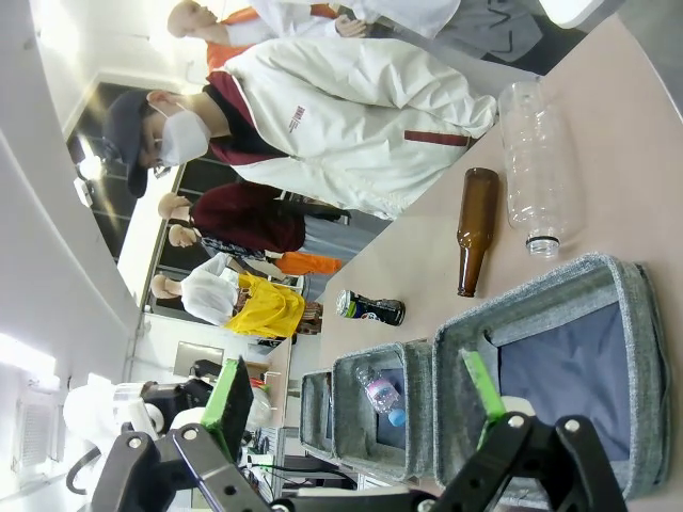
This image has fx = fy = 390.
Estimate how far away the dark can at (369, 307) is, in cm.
79.7
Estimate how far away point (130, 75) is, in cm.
333.0
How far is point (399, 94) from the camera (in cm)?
72.7
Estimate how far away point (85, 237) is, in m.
3.05
